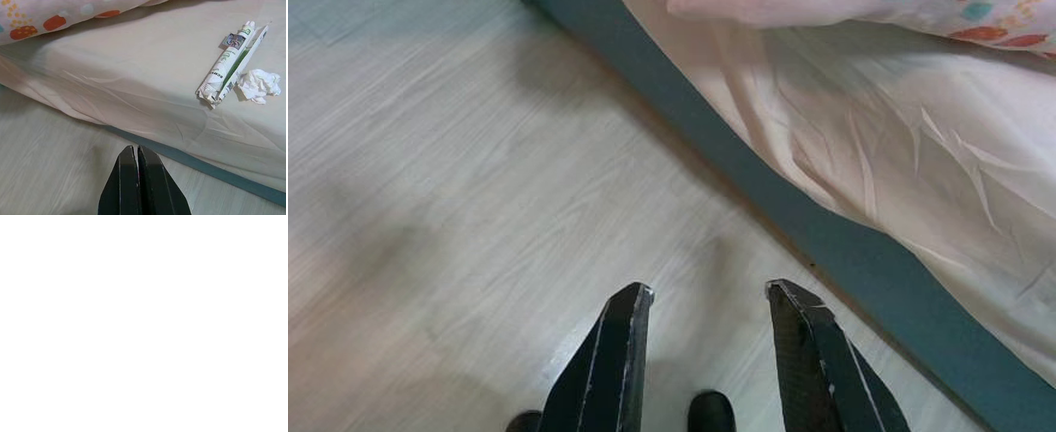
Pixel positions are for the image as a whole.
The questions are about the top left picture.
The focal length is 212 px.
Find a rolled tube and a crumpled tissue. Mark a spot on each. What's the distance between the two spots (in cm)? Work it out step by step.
Rolled tube: at (228, 66), depth ≈ 27.7 cm
Crumpled tissue: at (260, 85), depth ≈ 26.3 cm
Offset in the image plane ≈ 4.2 cm
Depth offset = 27.7 - 26.3 = 1.4 cm
Total distance = √(offset in the image plane² + depth offset²) = √(4.2² + 1.4²) = 4.4 cm
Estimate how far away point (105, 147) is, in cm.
71.0
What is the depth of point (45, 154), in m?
0.72
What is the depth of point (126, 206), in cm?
6.8
